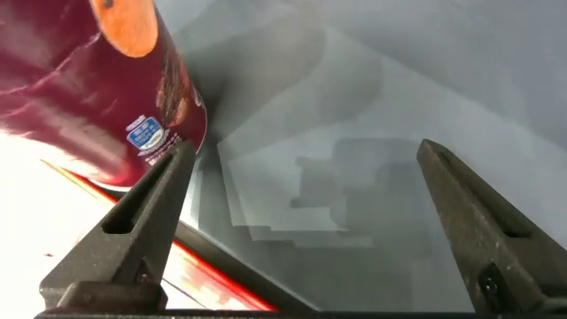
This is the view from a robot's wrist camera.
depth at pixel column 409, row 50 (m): 0.178
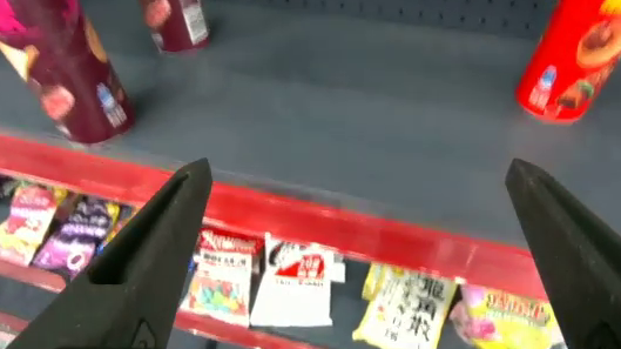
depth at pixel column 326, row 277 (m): 0.677
